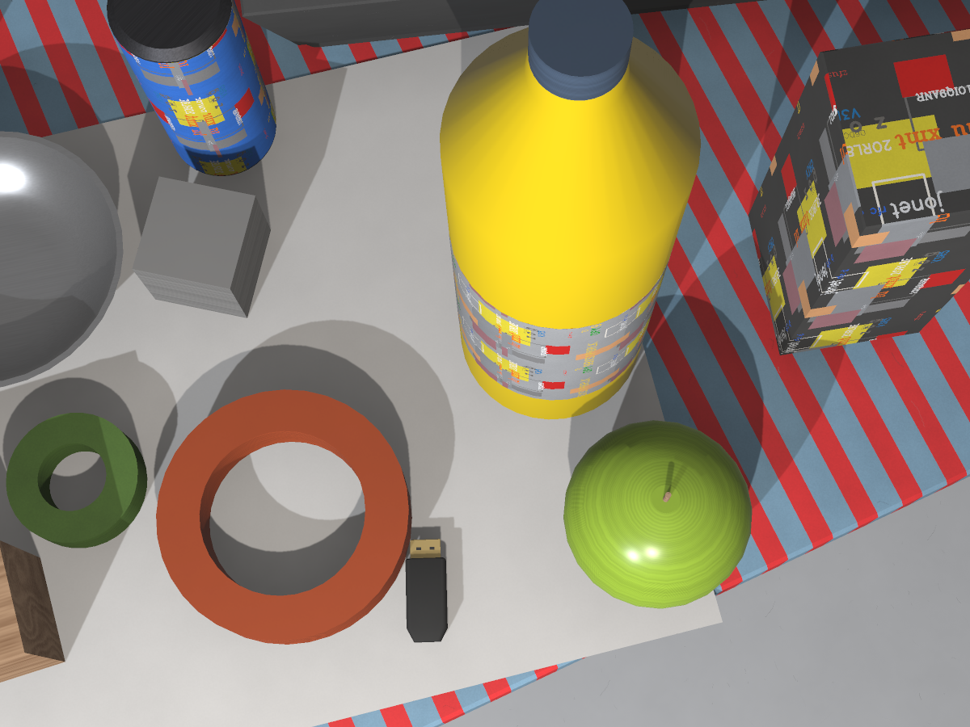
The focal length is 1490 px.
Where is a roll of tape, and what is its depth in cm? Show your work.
Location: (205, 476)
Edges: (194, 608), (375, 427)
Size in the image = sqrt((375 - 194)^2 + (608 - 427)^2) = 256 px
Actual size ≈ 11.5 cm
Distance = focal length * actual size / size in the image = 1490 * 11.5 / 256 = 66.9 cm
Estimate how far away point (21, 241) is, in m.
0.738
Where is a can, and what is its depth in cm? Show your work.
Location: (199, 79)
Edges: (147, 96), (255, 57)
Size in the image = sqrt((255 - 147)^2 + (96 - 57)^2) = 115 px
Actual size ≈ 5.1 cm
Distance = focal length * actual size / size in the image = 1490 * 5.1 / 115 = 66.1 cm
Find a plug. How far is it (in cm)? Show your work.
Location: (426, 591)
Edges: (425, 540), (427, 641)
Size in the image = sqrt((427 - 425)^2 + (641 - 540)^2) = 101 px
Actual size ≈ 4.7 cm
Distance = focal length * actual size / size in the image = 1490 * 4.7 / 101 = 69.3 cm
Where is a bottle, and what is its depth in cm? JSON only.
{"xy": [563, 203], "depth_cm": 47.1}
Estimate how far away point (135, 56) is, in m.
0.625
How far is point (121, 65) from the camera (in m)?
0.767
